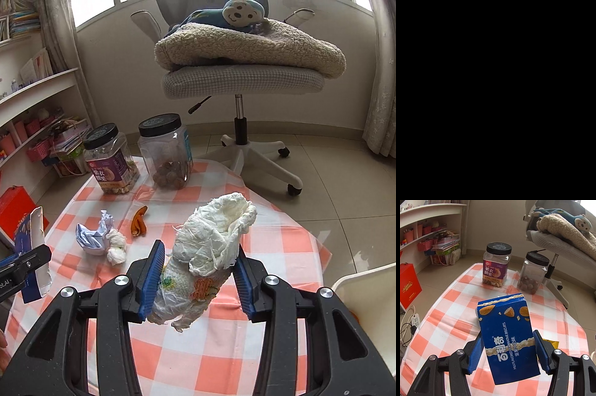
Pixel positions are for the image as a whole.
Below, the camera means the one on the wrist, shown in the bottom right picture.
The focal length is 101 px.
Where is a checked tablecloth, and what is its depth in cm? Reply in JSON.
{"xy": [449, 317], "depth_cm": 28.4}
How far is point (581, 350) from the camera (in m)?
0.282
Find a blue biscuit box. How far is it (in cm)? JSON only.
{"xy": [506, 330], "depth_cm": 10.1}
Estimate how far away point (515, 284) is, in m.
0.443
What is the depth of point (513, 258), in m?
1.164
